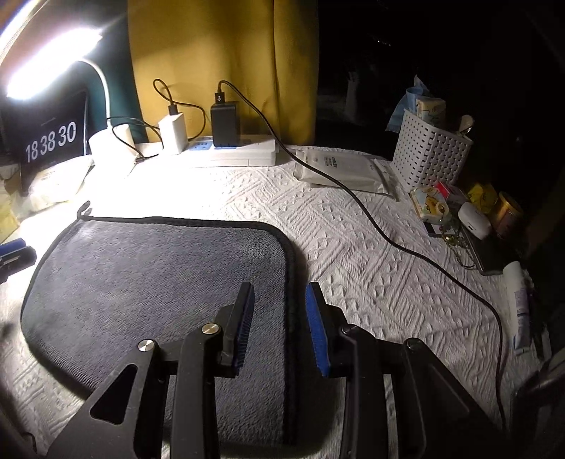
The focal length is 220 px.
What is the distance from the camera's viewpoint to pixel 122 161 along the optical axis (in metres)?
0.304

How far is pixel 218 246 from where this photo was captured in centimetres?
19.8

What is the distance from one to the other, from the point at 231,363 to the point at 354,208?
0.237 meters

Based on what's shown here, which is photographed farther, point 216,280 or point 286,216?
point 286,216

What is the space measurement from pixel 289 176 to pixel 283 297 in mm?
191

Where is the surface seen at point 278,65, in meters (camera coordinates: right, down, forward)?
(-0.002, -0.242, 0.252)

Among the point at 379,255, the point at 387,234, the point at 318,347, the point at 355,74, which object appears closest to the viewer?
the point at 318,347

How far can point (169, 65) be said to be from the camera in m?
0.248

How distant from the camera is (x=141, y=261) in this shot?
18.0 cm

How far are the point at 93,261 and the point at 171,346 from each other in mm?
194

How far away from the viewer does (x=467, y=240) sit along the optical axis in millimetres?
218

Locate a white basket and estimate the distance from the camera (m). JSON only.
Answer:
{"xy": [431, 155], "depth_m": 0.242}

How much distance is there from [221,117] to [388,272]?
11.45 inches

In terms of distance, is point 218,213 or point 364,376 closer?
point 364,376

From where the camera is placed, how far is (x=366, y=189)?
0.279 metres

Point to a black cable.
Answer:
(406,250)

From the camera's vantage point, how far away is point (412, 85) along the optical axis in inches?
10.40

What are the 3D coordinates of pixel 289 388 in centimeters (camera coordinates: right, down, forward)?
(0.5, 9.6, 10.8)

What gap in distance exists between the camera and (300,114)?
33.0 centimetres
